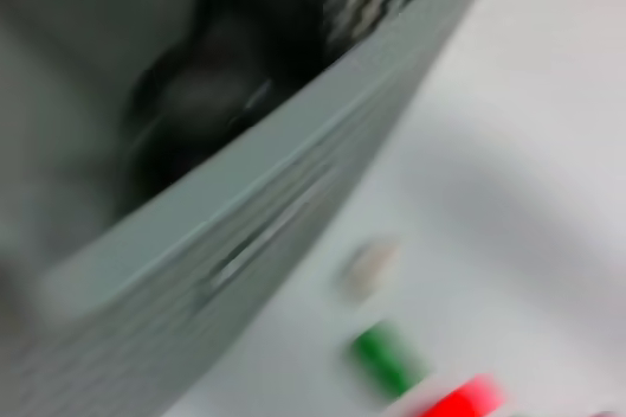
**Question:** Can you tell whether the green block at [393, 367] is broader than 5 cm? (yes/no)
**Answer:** No

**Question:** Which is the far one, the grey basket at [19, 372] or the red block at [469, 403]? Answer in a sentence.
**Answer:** That would be the red block.

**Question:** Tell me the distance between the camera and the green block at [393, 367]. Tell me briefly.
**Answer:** Estimated at 33.1 cm.

